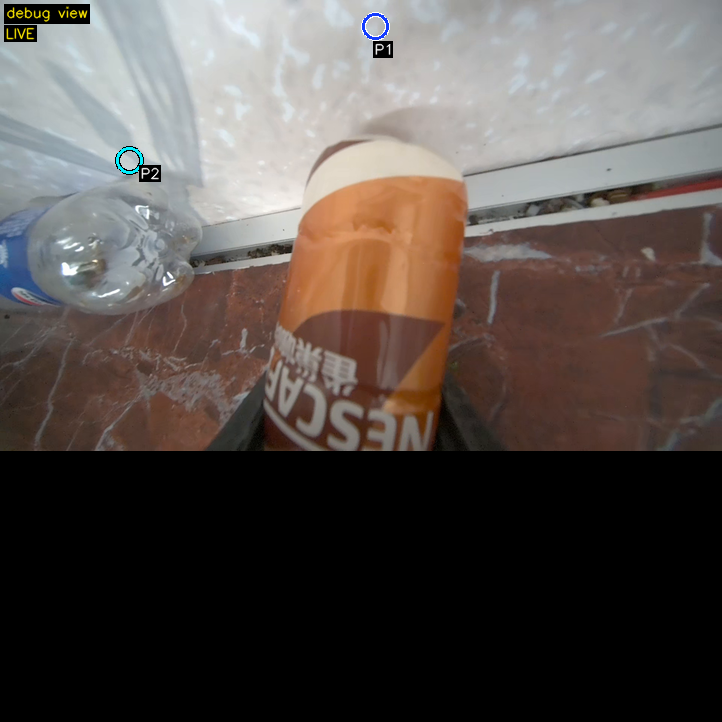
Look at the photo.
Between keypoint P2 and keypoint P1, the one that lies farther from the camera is keypoint P2.
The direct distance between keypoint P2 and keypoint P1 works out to 13.9 cm.
